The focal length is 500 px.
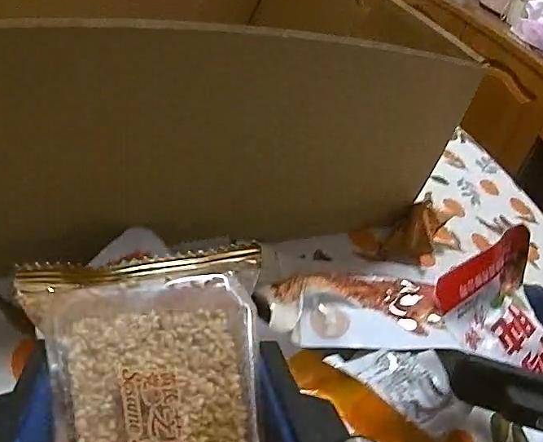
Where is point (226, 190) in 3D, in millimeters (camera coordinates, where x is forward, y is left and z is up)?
(229, 20, 14)

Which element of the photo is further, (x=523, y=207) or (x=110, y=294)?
(x=523, y=207)

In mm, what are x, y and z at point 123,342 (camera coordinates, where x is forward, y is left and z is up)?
(105, 32, -27)

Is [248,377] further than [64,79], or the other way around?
[64,79]

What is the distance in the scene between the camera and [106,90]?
16.0 cm

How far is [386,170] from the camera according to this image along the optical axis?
27.9 cm

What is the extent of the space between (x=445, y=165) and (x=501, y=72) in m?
1.142

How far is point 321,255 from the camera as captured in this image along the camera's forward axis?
0.938 ft

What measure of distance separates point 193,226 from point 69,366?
142 millimetres

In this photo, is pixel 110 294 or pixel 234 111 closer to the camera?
pixel 110 294

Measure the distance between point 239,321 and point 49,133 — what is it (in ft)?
0.326

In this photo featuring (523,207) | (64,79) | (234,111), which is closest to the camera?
(64,79)

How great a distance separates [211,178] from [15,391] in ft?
0.473

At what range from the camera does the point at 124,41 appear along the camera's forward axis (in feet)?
0.492

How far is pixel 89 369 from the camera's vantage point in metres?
0.099

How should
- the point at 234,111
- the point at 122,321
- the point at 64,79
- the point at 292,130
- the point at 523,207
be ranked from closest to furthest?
the point at 122,321
the point at 64,79
the point at 234,111
the point at 292,130
the point at 523,207

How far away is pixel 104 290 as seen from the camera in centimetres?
11.0

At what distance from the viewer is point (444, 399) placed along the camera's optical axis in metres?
0.212

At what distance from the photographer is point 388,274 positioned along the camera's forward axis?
294mm

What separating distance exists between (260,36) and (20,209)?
11.5 cm

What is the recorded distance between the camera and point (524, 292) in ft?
0.682

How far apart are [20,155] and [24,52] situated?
4.2 centimetres

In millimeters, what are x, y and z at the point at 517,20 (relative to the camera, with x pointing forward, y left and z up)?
(1458, -867, 655)
